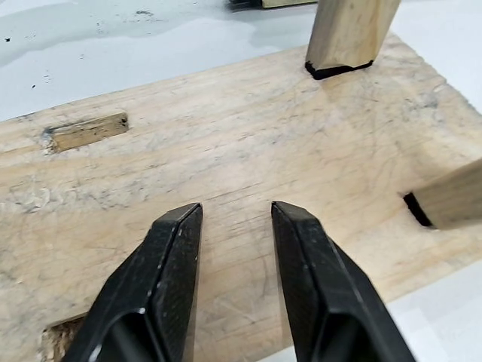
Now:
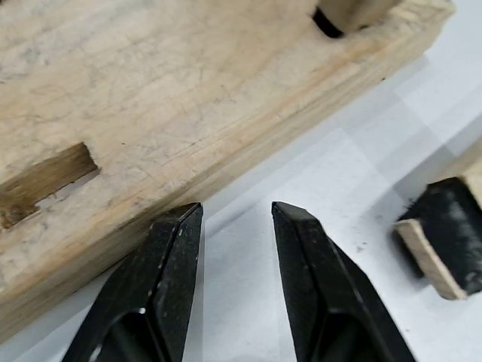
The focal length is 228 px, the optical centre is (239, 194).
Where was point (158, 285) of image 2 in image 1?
on the gripper
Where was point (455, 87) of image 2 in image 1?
out of view
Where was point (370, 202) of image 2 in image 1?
out of view
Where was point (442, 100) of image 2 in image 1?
out of view
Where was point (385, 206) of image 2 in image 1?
out of view
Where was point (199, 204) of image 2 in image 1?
on the gripper
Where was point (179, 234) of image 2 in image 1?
on the gripper
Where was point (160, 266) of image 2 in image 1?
on the gripper
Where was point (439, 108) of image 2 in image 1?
out of view
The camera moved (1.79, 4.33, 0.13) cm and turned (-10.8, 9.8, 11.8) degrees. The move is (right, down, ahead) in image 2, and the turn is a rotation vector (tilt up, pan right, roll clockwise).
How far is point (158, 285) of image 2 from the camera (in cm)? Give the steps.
In image 1: it moves with the camera, so can't triangulate
Estimated depth ≈ 5.8 cm
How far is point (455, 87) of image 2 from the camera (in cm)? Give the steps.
In image 1: out of view, so can't triangulate
Estimated depth ≈ 13.3 cm
